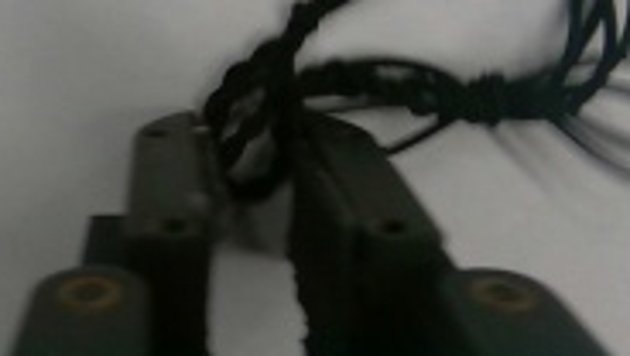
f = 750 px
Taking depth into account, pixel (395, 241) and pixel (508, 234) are 0.05 m apart.
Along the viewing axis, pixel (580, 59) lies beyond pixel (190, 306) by 0.04 m.
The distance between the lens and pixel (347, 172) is 0.08 m.
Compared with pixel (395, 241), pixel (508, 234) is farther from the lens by 0.05 m.
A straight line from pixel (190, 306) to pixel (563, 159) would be 0.07 m long.
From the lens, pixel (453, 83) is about 0.11 m away.
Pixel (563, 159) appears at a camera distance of 0.12 m.
